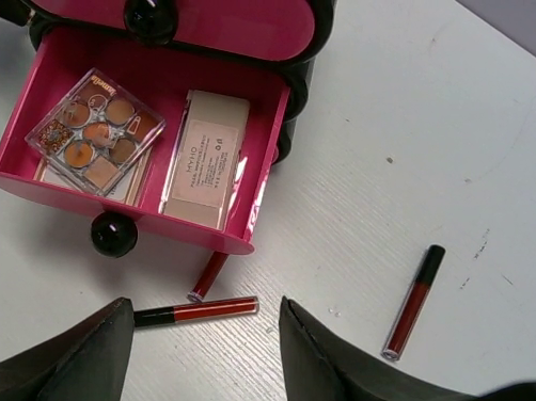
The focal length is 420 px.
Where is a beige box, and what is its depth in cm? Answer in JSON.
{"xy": [204, 157], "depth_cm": 28.9}
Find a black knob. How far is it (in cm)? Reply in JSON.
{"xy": [113, 235], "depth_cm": 25.8}
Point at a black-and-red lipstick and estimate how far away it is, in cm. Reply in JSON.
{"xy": [196, 311], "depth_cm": 32.1}
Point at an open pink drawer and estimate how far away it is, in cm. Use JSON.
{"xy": [148, 220], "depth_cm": 26.5}
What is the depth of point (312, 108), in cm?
39.9
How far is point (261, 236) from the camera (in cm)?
35.4
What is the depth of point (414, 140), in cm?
39.3
